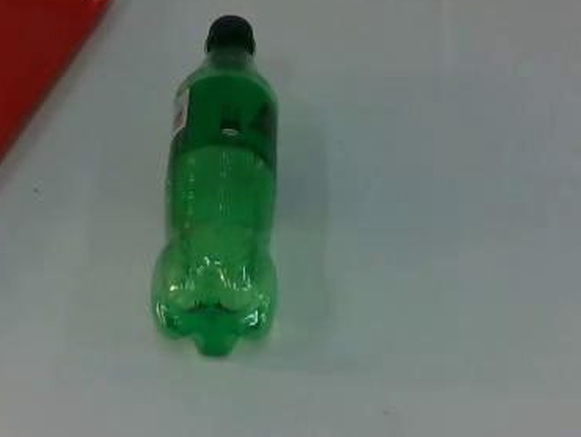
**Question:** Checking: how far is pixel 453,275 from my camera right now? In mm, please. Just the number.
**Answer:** 522

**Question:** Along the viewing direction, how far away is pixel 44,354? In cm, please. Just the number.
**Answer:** 47.3

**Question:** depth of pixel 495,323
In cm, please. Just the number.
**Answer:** 50.0

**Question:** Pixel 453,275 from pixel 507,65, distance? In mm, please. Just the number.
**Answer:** 197

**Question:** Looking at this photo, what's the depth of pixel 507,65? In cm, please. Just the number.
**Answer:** 65.8

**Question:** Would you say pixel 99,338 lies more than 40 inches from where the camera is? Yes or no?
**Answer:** No

